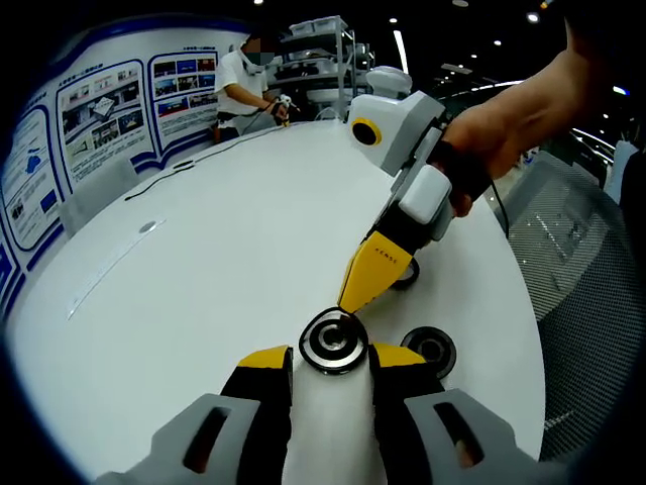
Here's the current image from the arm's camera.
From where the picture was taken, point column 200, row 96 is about 161 cm away.
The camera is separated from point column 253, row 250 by 24 cm.
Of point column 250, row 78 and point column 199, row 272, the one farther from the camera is point column 250, row 78.
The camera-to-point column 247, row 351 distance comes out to 14 cm.
